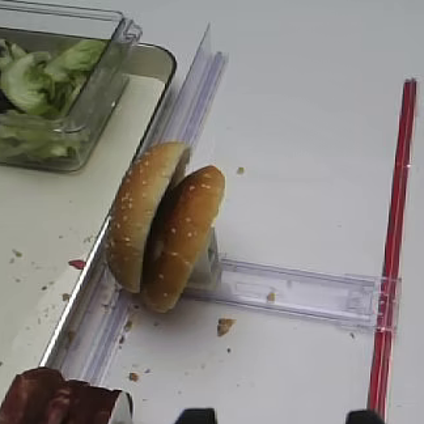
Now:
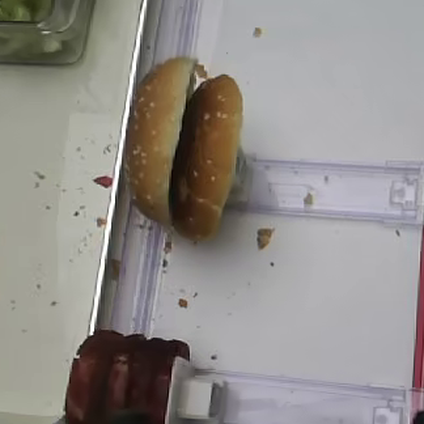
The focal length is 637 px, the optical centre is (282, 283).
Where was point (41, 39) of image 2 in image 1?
[50, 143]
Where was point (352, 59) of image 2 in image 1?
[320, 197]
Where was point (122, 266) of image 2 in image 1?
[77, 336]
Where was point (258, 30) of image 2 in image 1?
[241, 169]
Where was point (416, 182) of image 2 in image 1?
[371, 293]
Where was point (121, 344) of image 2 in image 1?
[64, 384]
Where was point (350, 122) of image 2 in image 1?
[314, 242]
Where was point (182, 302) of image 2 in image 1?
[133, 376]
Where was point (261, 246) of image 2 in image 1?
[220, 333]
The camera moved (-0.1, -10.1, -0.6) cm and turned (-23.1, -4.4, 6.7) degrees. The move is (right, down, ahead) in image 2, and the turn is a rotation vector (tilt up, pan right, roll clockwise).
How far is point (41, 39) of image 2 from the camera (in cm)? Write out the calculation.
In image 1: (50, 143)
Lens distortion: small
Without the rotation = (50, 143) rotated by (23.1, 4.4, -6.7) degrees = (34, -128)
Shift in y = -128 - 39 = -167 px
Pixels from centre = -128 - 283 = -411 px
Depth = (focal length * move down - pixels from centre * move ahead) / shift = (637 * (-10.1) - (-411) * (-0.6)) / (-167) = (-6433.7 - 246.6) / (-167) = -6680.3 / (-167) = 40.0 cm
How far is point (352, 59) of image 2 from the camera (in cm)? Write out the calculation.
In image 1: (320, 197)
Lens distortion: small
Without the rotation = (320, 197) rotated by (23.1, 4.4, -6.7) degrees = (351, -106)
Shift in y = -106 - 59 = -165 px
Pixels from centre = -106 - 283 = -389 px
Depth = (focal length * move down - pixels from centre * move ahead) / shift = (637 * (-10.1) - (-389) * (-0.6)) / (-165) = (-6433.7 - 233.4) / (-165) = -6667.1 / (-165) = 40.4 cm
